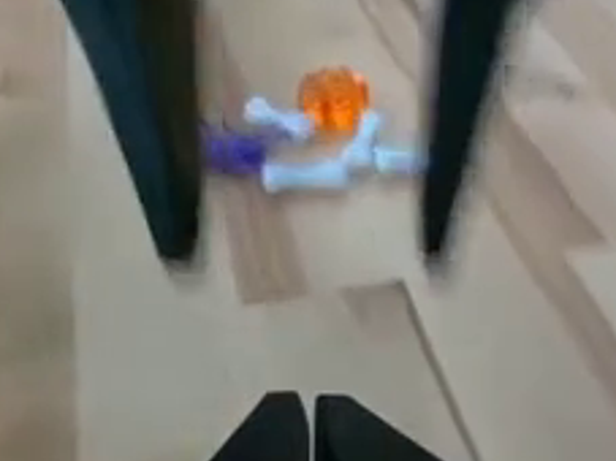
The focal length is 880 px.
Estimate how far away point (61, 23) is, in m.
0.36
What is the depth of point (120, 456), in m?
0.20
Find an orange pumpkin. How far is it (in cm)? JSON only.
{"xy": [335, 85], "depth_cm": 29.0}
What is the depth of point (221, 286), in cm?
23.7
